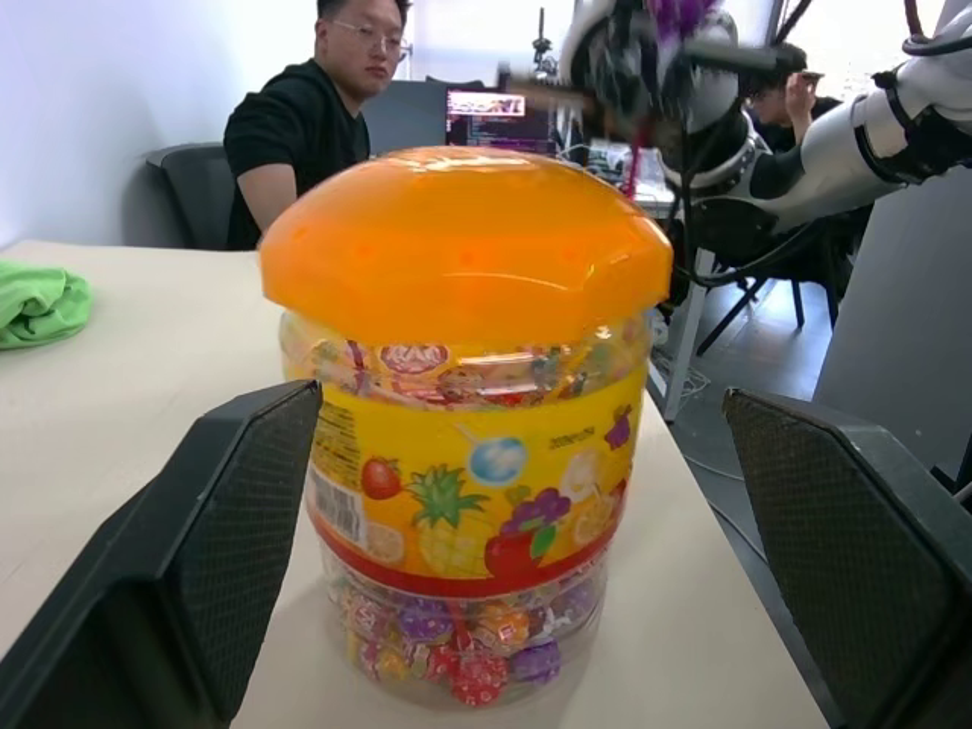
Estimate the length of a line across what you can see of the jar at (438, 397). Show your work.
Physical span ~ 19.7 cm
Edges: (383, 679), (487, 149)
Apparent span = sqrt((487 - 383)**2 + (679 - 149)**2) = 540 px
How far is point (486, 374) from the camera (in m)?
0.161
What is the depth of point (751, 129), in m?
0.391
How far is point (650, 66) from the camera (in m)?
0.226
